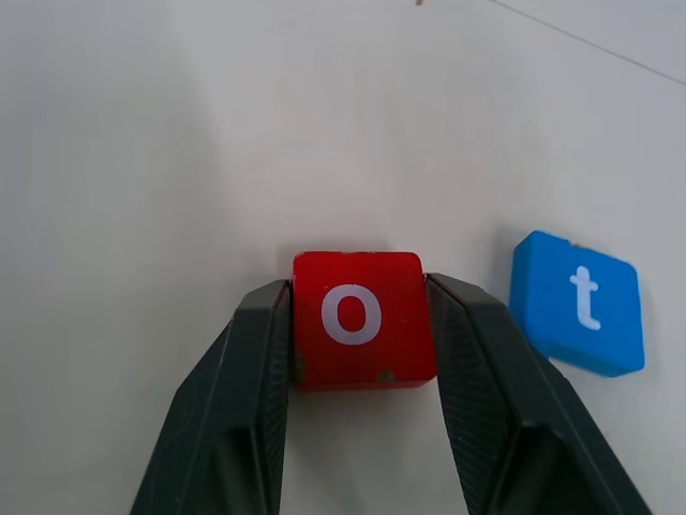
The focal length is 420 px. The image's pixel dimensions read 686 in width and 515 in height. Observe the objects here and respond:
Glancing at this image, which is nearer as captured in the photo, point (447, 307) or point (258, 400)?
point (258, 400)

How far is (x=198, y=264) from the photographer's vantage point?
109mm

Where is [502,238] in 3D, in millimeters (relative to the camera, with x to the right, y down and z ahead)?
(50, -6, 127)

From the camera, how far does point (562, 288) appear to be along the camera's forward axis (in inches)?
4.41

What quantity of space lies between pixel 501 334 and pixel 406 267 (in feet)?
0.118

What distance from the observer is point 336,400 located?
0.103 meters

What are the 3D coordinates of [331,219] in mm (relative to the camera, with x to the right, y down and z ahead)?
(-2, -11, 121)

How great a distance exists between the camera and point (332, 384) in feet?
0.296

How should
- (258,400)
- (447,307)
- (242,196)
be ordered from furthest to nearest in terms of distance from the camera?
(242,196) → (447,307) → (258,400)

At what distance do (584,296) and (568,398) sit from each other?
0.062 metres

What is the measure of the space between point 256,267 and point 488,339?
0.065 meters

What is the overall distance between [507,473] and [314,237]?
0.246 ft

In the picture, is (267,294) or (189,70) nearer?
(267,294)

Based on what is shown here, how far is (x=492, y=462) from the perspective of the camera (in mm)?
62

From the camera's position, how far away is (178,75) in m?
0.133

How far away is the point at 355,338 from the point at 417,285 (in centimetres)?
2.0

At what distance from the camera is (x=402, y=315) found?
9.6cm

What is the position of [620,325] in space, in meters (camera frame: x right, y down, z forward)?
(0.074, 0.018, 0.110)

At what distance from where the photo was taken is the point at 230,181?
0.120m

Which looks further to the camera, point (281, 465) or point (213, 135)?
point (213, 135)

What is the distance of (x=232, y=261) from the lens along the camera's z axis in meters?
0.111

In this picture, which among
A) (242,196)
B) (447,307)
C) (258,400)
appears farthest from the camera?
(242,196)
